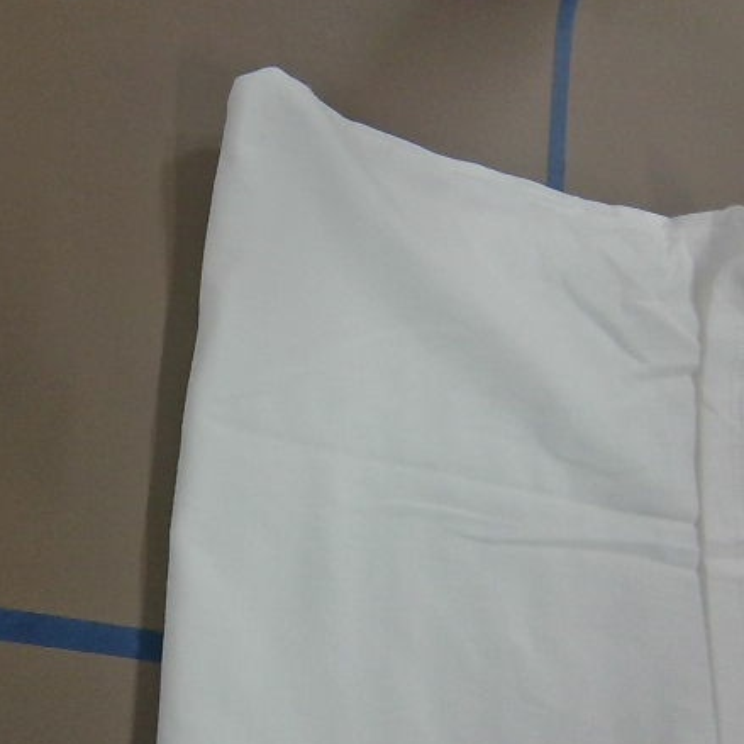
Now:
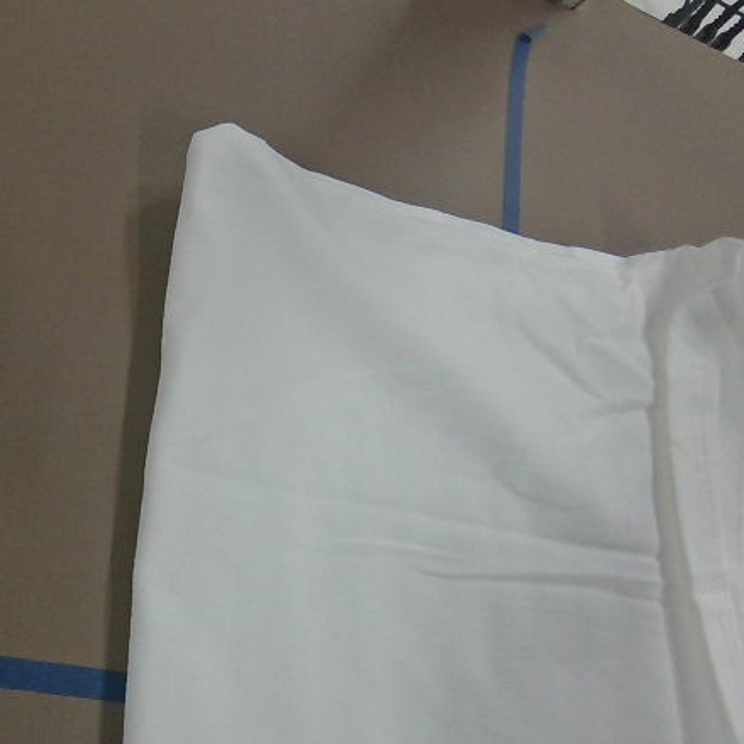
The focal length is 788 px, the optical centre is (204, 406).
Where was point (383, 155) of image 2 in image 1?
[427, 105]
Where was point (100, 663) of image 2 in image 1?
[136, 622]
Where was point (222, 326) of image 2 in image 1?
[262, 279]
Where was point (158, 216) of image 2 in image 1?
[196, 164]
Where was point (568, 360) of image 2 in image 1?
[613, 322]
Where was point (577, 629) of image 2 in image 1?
[616, 597]
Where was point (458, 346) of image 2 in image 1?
[501, 305]
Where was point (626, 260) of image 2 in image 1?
[673, 220]
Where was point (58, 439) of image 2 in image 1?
[94, 393]
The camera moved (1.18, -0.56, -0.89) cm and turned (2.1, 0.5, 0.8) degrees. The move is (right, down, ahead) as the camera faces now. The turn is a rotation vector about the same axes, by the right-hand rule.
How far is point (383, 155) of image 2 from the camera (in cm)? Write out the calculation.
In image 1: (427, 105)
Lens distortion: small
With the camera's turn undone = (427, 105) rotated by (-2.1, -0.5, -0.8) degrees = (413, 135)
Disparity in x = 413 - 383 = 30 px
Pixels from centre = 413 - 204 = 209 px
Depth = (focal length * move right - pixels from centre * move ahead) / disparity = (788 * 1.18 - 209 * (-0.89)) / 30 = (929.84 - (-186.01)) / 30 = 1115.85 / 30 = 37.2 cm
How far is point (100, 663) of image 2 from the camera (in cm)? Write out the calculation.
In image 1: (136, 622)
Lens distortion: small
With the camera's turn undone = (136, 622) rotated by (-2.1, -0.5, -0.8) degrees = (132, 655)
Disparity in x = 132 - 100 = 32 px
Pixels from centre = 132 - 204 = -72 px
Depth = (focal length * move right - pixels from centre * move ahead) / disparity = (788 * 1.18 - (-72) * (-0.89)) / 32 = (929.84 - 64.08) / 32 = 865.76 / 32 = 27.1 cm
